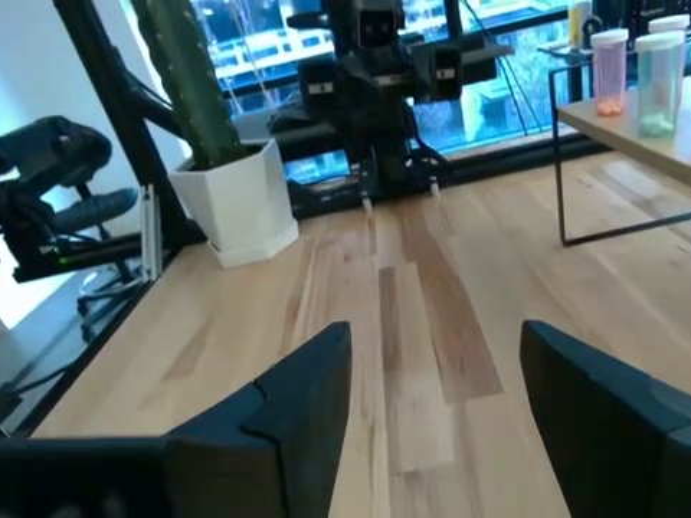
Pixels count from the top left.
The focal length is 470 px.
### Give the depth of pixel (409, 167) relative to the camera. A rough figure will do. Reply in plain English.
Pixel (409, 167) sits about 73 cm away.

### How far back from the lens is pixel (680, 360)? A rough figure will do. Reply in plain English.
Roughly 30 cm.

### What's the camera depth reading for pixel (287, 387)? A rough figure will do. Reply in plain English.
About 7 cm from the camera.

### Is pixel (340, 213) farther from the camera than pixel (543, 481), or is it the other way around? Reply in plain English.
It's pixel (340, 213).

### From where this photo was taken, how far away is pixel (13, 331)? A rough figure will do. Reply in plain English.
Depth: 293 cm.

### Guess how far pixel (448, 433) is from the lens. A rough figure will do. Reply in plain English.
The depth is 31 cm.

### Distance between pixel (409, 167) and pixel (340, 213) please
A rough figure will do. Reply in plain English.
Around 13 cm, point to point.

